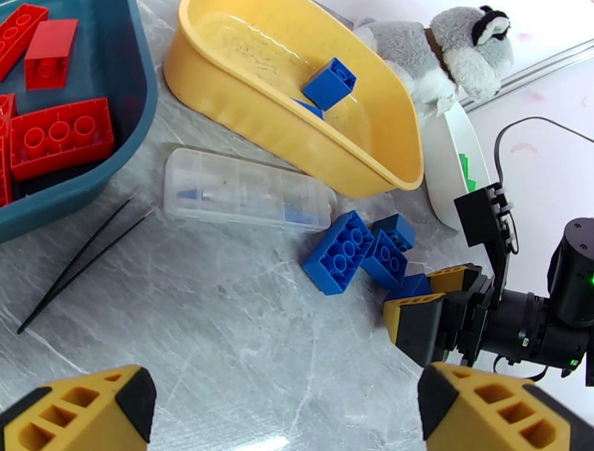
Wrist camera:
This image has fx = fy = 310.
Can you tell how far the point at x=50, y=228 is from the camera?
Answer: 13.2 centimetres
Distance from the point at x=50, y=228 to the point at x=366, y=88?
Answer: 32.7 centimetres
Would the point at x=305, y=57 be more than 17 centimetres from the camera in this shot? Reply YES or NO.
Answer: YES
At what distance from the camera does the point at x=366, y=88 appear?
Answer: 31.6 centimetres
does the camera sit more than 60 centimetres from the point at x=384, y=335
Reply YES or NO.
Answer: NO
For this image, determine the depth of the point at x=288, y=335.
Answer: 21.0 centimetres
